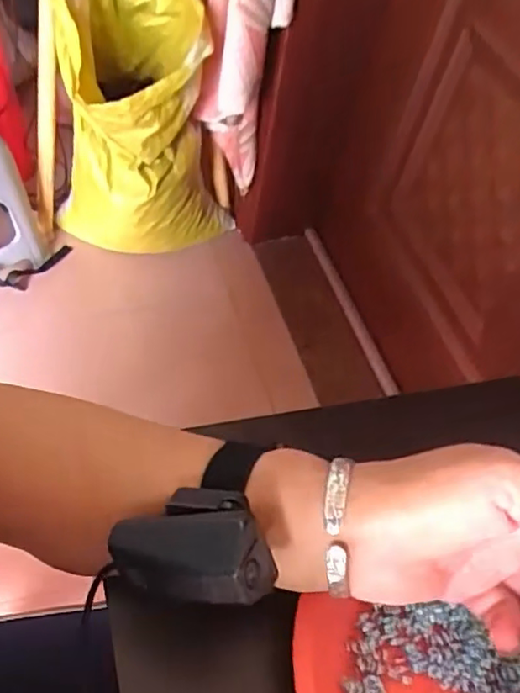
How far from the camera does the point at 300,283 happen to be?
159.6 cm

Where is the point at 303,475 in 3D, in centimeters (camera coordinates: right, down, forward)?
(1.7, 5.7, 26.8)

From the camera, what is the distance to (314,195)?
159.9 centimetres

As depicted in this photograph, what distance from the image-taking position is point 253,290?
157.9 cm

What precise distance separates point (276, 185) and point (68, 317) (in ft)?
2.03

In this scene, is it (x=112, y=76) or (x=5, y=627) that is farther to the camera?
(x=112, y=76)

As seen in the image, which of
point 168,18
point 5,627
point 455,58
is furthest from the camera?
point 168,18

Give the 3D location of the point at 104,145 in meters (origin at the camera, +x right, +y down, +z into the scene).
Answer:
(-0.324, -0.405, 1.269)

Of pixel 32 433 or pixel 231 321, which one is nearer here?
pixel 32 433

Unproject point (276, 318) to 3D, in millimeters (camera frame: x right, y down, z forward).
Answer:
(31, -63, 1580)

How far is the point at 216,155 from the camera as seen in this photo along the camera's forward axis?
1.54 m

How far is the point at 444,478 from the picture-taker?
248mm

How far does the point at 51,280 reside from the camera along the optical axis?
60.71 inches

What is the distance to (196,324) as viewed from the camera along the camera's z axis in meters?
1.58

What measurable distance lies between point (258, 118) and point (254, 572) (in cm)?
131.2

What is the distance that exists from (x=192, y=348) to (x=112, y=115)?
0.62 m

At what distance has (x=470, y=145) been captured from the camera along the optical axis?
1.02m

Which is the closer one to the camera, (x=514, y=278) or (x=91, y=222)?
(x=514, y=278)

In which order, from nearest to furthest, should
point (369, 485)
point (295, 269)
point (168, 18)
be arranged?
point (369, 485) < point (168, 18) < point (295, 269)

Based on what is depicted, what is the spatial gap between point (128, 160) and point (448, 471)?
119.4cm

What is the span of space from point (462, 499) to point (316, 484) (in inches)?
2.21

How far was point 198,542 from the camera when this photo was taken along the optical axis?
230 mm

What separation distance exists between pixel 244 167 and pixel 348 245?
0.37m
